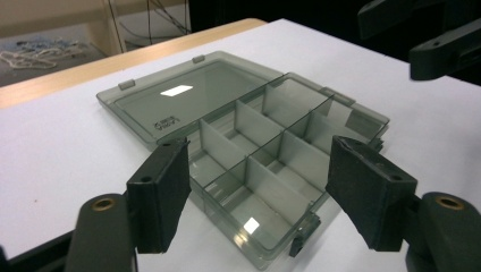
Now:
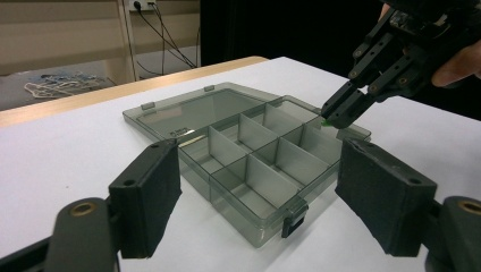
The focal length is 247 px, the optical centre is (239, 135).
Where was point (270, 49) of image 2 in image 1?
[266, 7]
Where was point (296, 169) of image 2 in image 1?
[303, 166]
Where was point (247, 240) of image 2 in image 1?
[250, 260]
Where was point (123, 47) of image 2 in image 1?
[102, 8]
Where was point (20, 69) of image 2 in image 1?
out of view
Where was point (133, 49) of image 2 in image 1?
[114, 10]
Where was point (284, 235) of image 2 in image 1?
[292, 253]
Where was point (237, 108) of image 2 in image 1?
[233, 88]
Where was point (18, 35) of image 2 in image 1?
out of view
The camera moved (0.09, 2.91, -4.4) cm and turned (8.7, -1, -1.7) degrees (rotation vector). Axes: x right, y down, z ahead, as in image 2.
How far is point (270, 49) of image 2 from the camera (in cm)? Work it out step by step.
Match in image 1: (266, 7)
Lens distortion: small
With the camera's turn undone = (266, 7) rotated by (-8.7, 1, 1.7) degrees = (272, 52)
Shift in y = 52 - 49 = 3 px, too small to triangulate
Estimated depth ≈ 122.2 cm
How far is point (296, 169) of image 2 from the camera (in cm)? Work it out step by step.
Match in image 1: (303, 166)
Lens distortion: small
With the camera's turn undone = (303, 166) rotated by (-8.7, 1, 1.7) degrees = (308, 207)
Shift in y = 207 - 169 = 38 px
Pixels from centre = 207 - 135 = 72 px
Depth = (focal length * move down - pixels from centre * move ahead) / shift = (247 * 2.91 - 72 * (-4.4)) / 38 = (718.77 - (-316.8)) / 38 = 1035.57 / 38 = 27.3 cm
